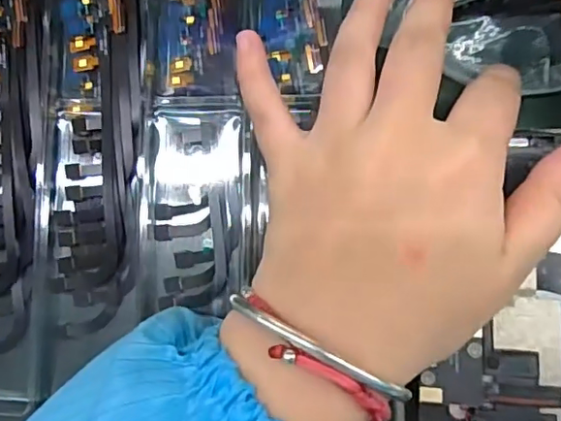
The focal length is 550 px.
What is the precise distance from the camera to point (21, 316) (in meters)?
0.215

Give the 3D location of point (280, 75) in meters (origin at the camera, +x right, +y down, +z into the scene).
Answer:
(-0.001, -0.056, 0.227)

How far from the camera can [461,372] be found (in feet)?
0.649

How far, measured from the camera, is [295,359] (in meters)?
0.157

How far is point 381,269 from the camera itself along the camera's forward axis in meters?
0.163

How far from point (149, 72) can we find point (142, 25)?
0.020 m

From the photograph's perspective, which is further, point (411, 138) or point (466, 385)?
point (466, 385)

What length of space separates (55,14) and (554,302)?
0.216 metres

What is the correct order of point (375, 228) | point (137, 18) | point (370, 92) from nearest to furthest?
point (375, 228) → point (370, 92) → point (137, 18)

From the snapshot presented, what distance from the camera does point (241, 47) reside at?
0.629 ft

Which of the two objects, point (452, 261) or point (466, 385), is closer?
point (452, 261)

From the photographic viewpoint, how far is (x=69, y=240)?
0.215 metres

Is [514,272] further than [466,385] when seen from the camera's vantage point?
No

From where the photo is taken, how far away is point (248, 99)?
0.635 feet

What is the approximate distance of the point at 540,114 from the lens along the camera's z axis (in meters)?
0.234

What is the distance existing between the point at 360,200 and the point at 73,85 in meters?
0.132

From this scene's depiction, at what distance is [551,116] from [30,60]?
0.692ft

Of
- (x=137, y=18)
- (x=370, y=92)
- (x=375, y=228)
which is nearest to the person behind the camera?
(x=375, y=228)

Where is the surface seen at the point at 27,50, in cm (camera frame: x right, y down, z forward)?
(-10.6, -6.7, 21.3)

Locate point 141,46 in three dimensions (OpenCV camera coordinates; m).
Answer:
(-0.058, -0.068, 0.218)

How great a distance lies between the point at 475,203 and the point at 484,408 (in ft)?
0.240

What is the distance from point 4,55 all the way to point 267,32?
0.366ft

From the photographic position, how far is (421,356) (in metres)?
0.173
